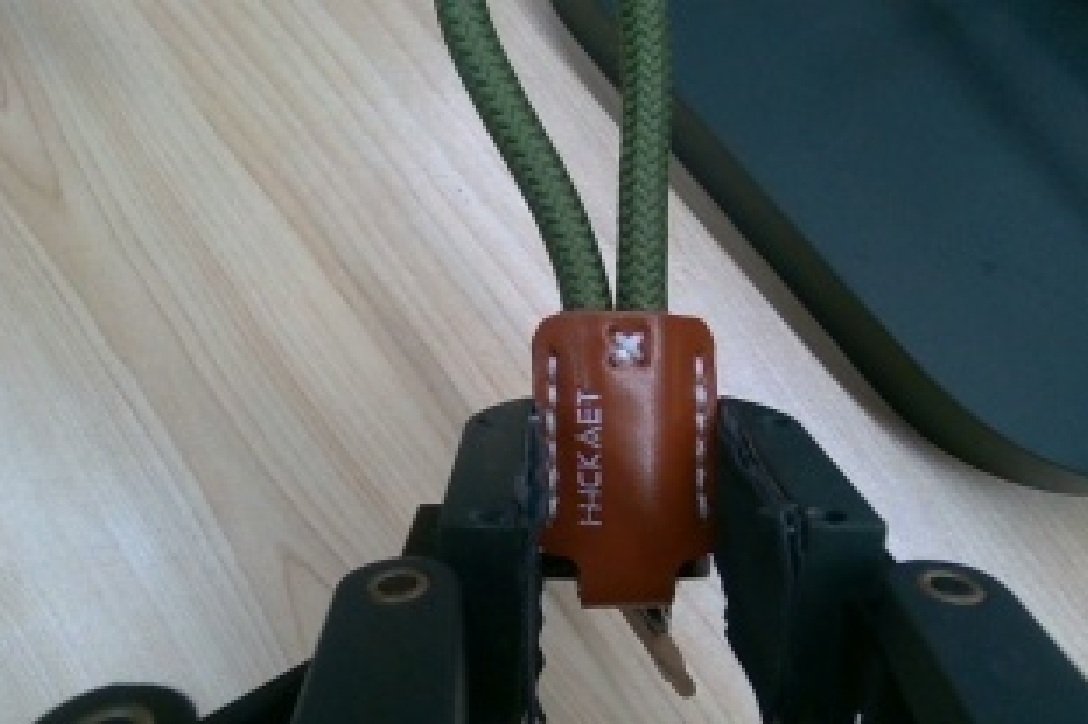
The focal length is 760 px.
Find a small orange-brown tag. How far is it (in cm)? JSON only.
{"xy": [620, 362], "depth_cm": 9.3}
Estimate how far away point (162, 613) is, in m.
0.218
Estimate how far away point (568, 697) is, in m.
0.209
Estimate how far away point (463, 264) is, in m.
0.233
